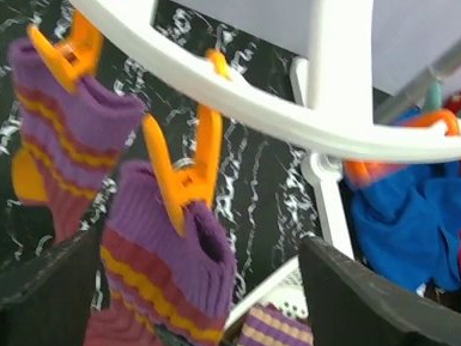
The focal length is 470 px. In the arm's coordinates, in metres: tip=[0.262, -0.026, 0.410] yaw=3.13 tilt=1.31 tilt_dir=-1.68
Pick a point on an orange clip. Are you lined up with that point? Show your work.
Orange clip: at (186, 184)
Where the gripper would land, going straight down: (126, 309)
Gap right in the picture ≈ 0.004 m
Gap up in the picture ≈ 0.036 m
Picture right, in the arm's axes = (cos(yaw), sin(yaw)) = (cos(3.13), sin(3.13)) = (-1.000, 0.012)
Picture up, in the arm's axes = (-sin(yaw), cos(yaw)) = (-0.012, -1.000)
Move = gap right * picture right + gap up * picture up = 0.004 * (-1.000, 0.012) + 0.036 * (-0.012, -1.000) = (-0.004, -0.036) m
Goal = tip + move = (0.262, -0.026) + (-0.004, -0.036) = (0.258, -0.062) m
Distance to move = sqrt((-0.004)^2 + (-0.036)^2) = 0.036 m
Lined up (within 0.02 m)? 0.036 >= 0.02, so no
